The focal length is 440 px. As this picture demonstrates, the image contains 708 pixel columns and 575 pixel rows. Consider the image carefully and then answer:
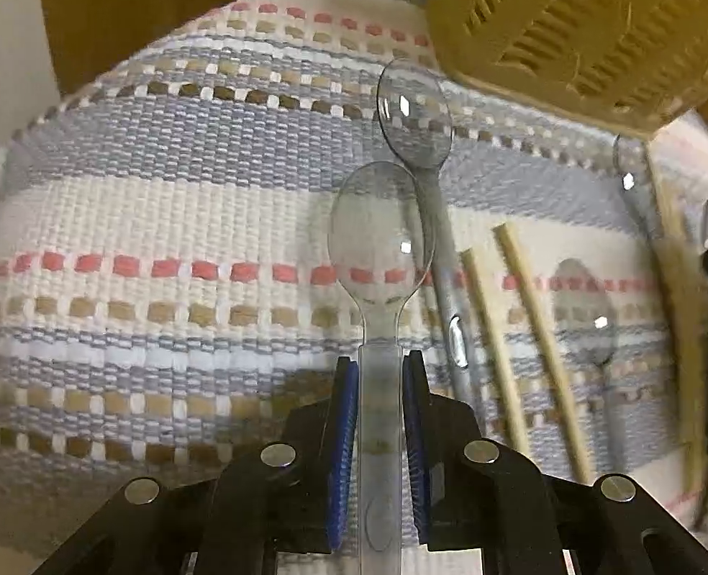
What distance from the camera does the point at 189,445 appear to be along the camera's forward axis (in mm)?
114

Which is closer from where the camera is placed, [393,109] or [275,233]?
[275,233]

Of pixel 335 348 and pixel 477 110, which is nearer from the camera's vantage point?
pixel 335 348

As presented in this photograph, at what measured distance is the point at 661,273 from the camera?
21.7 cm

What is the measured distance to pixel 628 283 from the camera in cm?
20.1

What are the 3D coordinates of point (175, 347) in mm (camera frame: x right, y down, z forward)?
(-52, 18, 122)

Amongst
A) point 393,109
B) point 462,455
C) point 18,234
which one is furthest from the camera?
point 393,109

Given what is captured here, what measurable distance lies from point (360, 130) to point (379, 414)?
10.9cm

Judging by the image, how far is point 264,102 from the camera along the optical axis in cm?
15.8

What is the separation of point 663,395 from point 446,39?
22.0cm

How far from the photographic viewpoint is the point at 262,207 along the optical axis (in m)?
0.14

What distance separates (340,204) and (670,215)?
239 millimetres

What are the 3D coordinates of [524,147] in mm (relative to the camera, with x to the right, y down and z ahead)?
(86, -70, 203)

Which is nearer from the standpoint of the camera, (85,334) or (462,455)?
(462,455)

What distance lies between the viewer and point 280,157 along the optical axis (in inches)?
6.01

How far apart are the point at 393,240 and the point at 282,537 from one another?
0.11 m

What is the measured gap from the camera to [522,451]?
147 millimetres

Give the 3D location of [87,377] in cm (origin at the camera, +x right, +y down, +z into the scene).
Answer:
(-7.7, 2.7, 10.9)

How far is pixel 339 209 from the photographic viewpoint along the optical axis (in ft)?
0.50

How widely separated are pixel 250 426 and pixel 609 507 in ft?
0.32

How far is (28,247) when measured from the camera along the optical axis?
0.11m

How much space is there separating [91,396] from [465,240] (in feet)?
0.47

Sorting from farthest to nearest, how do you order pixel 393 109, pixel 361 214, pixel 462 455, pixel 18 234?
pixel 393 109, pixel 361 214, pixel 18 234, pixel 462 455
